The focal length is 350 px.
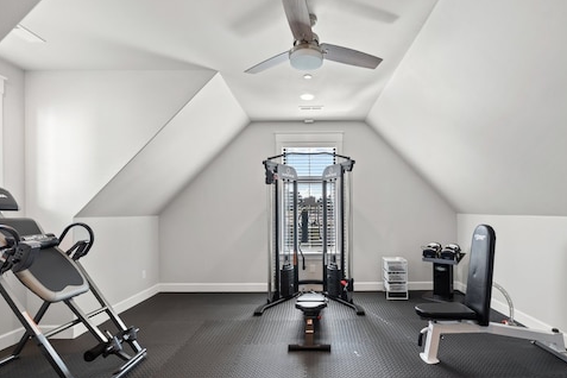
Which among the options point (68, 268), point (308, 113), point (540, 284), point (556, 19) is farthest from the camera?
point (308, 113)

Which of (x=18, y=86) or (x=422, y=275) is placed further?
(x=422, y=275)

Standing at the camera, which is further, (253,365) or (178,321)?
(178,321)

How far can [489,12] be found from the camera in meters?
1.95

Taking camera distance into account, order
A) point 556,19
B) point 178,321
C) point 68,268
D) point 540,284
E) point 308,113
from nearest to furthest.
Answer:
point 556,19 → point 68,268 → point 540,284 → point 178,321 → point 308,113

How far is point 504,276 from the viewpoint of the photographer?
3.66 metres

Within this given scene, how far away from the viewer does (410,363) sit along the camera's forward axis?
2588 mm

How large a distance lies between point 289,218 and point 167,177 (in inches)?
67.3

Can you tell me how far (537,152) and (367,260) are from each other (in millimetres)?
2955

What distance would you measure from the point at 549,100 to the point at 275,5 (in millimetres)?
1829

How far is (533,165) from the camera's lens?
103 inches

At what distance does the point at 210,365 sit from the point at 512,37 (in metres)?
3.07

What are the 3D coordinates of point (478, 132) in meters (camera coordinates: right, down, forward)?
(1.71, -0.49, 2.90)

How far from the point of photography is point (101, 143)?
3.58 meters

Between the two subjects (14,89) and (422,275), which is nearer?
(14,89)

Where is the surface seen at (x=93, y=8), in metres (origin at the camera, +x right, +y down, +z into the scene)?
(-1.21, -1.16, 2.45)

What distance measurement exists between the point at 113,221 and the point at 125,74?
1651 millimetres

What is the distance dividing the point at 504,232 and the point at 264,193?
3.21 m

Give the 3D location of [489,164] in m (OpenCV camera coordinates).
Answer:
(1.95, -0.23, 3.12)

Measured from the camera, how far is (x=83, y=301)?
3.54 meters

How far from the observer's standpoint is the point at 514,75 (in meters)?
2.13

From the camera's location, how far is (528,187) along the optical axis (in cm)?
289

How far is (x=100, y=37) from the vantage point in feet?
9.46
